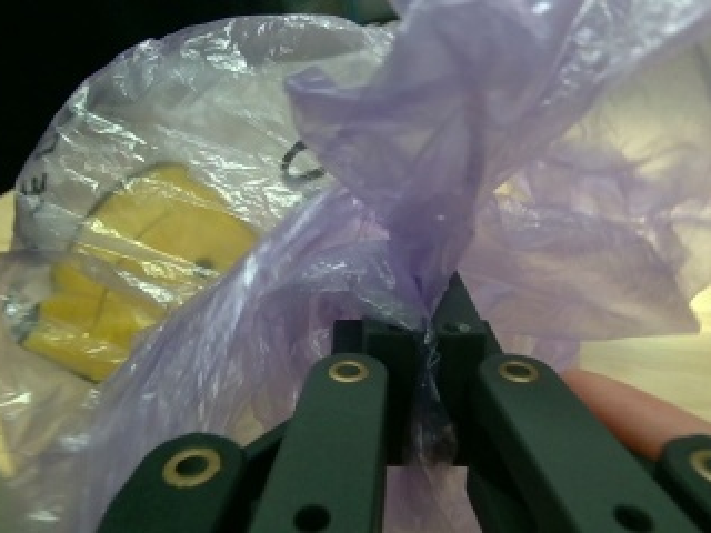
What's the distance from my viewpoint to the spot at pixel (709, 349)? approx. 19cm
What's the distance from my viewpoint to the spot at pixel (574, 411)? approx. 6cm
What's the distance from my viewpoint to the spot at pixel (325, 385)? approx. 7cm
What's the distance from my viewpoint to the spot at pixel (87, 47)? approx. 120cm
What's the distance from my viewpoint to the spot at pixel (663, 363)? approx. 19cm
What's the distance from my viewpoint to the spot at pixel (547, 423)? approx. 6cm
the depth at the spot at pixel (343, 494)? approx. 5cm
Let me check the distance from the spot at pixel (325, 385) to the spot at pixel (87, 47). approx. 143cm
